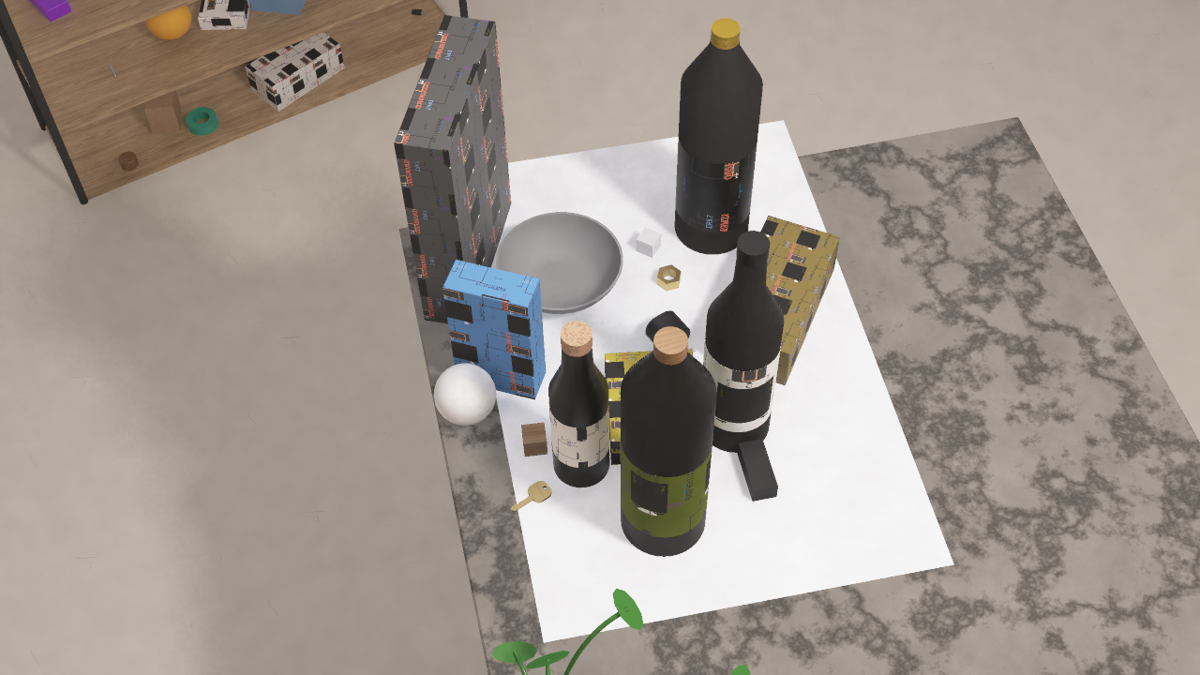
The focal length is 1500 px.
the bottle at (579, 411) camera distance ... 4.8 ft
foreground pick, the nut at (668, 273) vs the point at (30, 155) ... the nut at (668, 273)
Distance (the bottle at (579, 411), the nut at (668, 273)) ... 1.1 ft
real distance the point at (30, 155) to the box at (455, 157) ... 5.5 ft
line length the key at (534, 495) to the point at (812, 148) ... 4.9 ft
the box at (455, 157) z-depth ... 4.9 ft
